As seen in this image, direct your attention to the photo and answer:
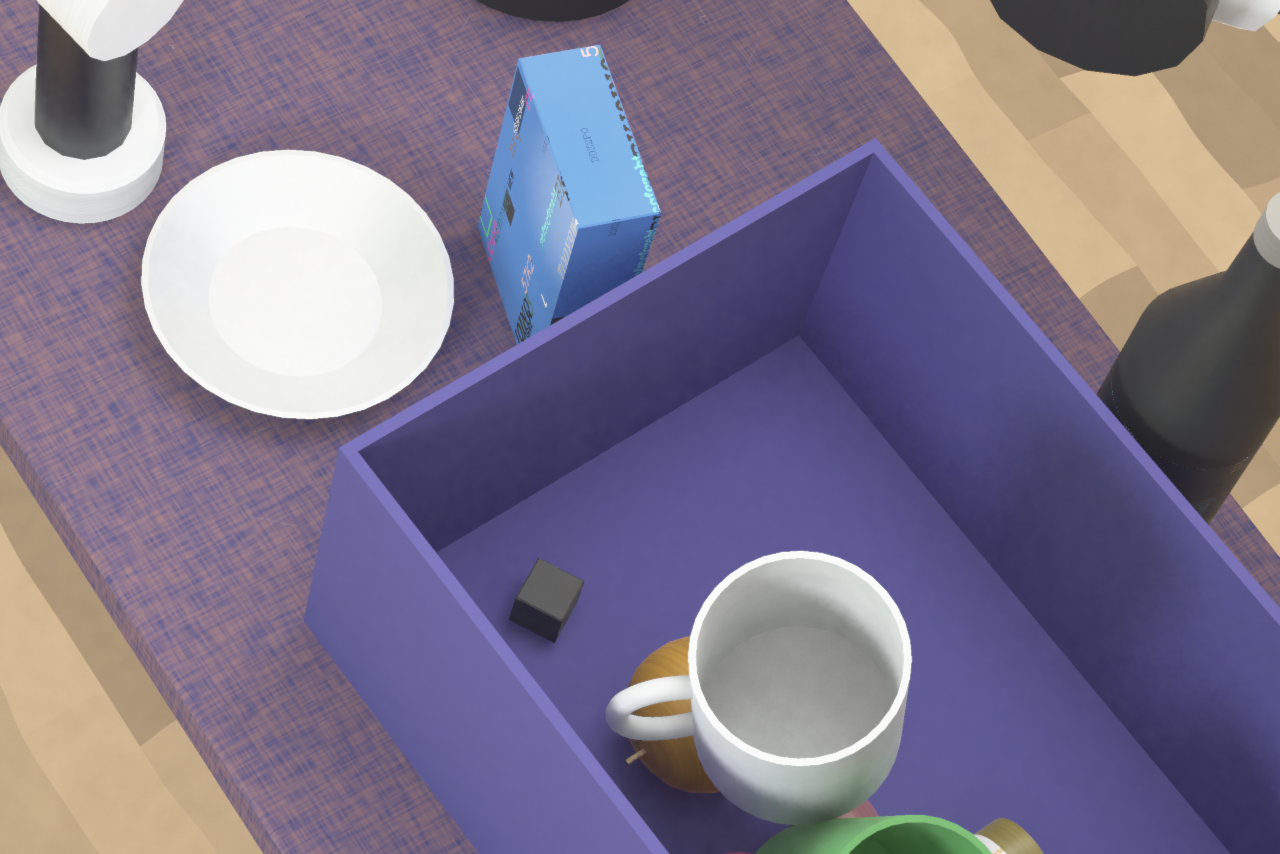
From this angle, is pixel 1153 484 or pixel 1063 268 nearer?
pixel 1153 484

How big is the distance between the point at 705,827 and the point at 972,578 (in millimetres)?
191

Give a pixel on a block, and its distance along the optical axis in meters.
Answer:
(546, 600), 1.693 meters

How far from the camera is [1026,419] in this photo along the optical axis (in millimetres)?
1675

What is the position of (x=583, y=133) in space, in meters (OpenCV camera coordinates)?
(-0.026, -0.134, 1.673)

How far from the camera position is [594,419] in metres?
1.716

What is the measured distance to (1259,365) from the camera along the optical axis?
1590mm

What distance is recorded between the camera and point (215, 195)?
178.0 centimetres

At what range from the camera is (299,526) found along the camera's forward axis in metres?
1.720

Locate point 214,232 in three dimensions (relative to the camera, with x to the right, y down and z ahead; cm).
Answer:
(-20.6, -9.4, 177.8)

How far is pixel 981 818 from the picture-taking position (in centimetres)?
170.4

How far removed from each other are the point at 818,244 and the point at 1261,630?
0.284 metres

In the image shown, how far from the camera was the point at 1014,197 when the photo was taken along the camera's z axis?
108.69 inches

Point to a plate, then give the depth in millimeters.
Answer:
(297, 284), 1778 millimeters

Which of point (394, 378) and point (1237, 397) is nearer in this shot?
point (1237, 397)

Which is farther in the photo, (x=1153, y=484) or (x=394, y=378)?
(x=394, y=378)

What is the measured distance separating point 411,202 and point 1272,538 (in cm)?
105.2

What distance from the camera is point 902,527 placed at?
69.74 inches

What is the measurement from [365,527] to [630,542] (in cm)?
20.6
